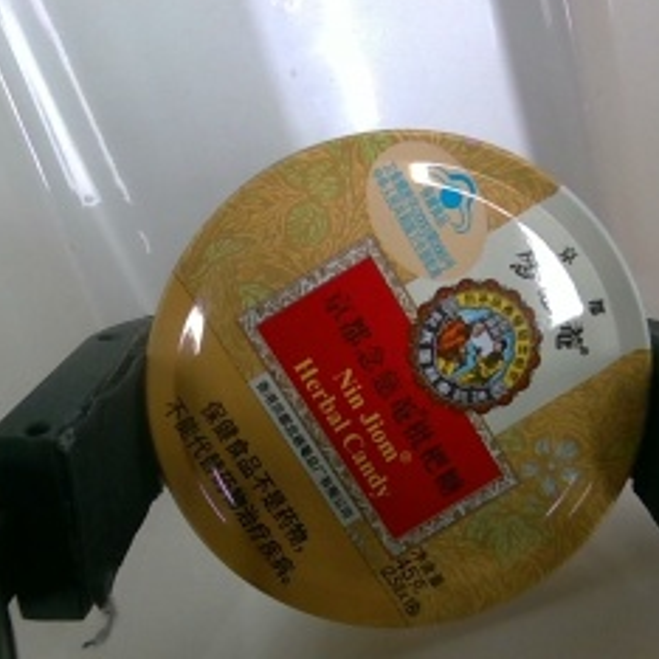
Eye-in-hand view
What is the camera-frame offset (left/right, up/down, forward/back) of the round golden candy tin near 395,373 relative to the red label near 409,446? Report lengths in mm. Use signs: + is right and up and forward. Format: JSON -> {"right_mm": -2, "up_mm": 10, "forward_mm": -2}
Please say whether the round golden candy tin near 395,373 is narrow enough for gripper fingers that open to 40 millimetres. Format: JSON -> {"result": false}
